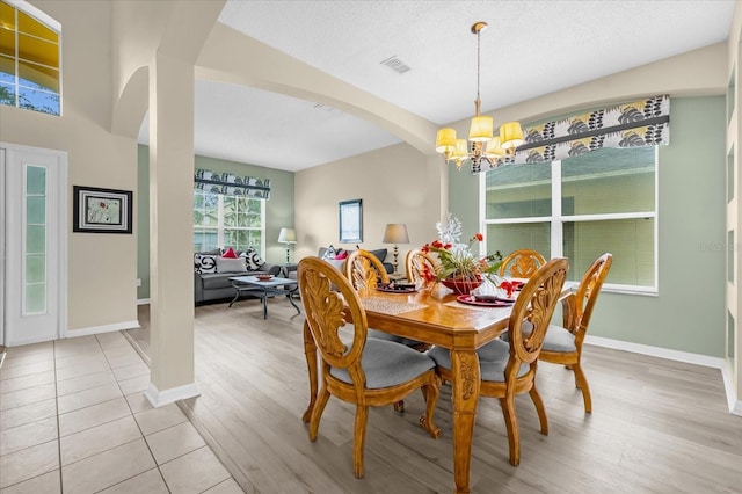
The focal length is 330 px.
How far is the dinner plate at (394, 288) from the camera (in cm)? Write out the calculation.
Edge pixels: (377, 287), (417, 289)
True size ~ 27.5 cm
Size in pixels = sqrt((417 - 377)**2 + (289 - 287)**2) = 40 px
Depth = focal length * true size / size in pixels = 330 * 27.5 / 40 = 226.9 cm
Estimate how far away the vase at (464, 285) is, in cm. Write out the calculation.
Edge pixels: (441, 280), (482, 281)
True size ~ 26.4 cm
Size in pixels = sqrt((482 - 441)**2 + (281 - 280)**2) = 41 px
Depth = focal length * true size / size in pixels = 330 * 26.4 / 41 = 212.5 cm
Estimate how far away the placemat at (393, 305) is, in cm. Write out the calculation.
Edge pixels: (362, 298), (424, 307)
True size ~ 33.5 cm
Size in pixels = sqrt((424 - 362)**2 + (307 - 298)**2) = 63 px
Depth = focal length * true size / size in pixels = 330 * 33.5 / 63 = 175.5 cm
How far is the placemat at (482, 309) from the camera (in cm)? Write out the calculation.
Edge pixels: (442, 305), (512, 308)
True size ~ 37.1 cm
Size in pixels = sqrt((512 - 442)**2 + (308 - 305)**2) = 70 px
Depth = focal length * true size / size in pixels = 330 * 37.1 / 70 = 174.9 cm
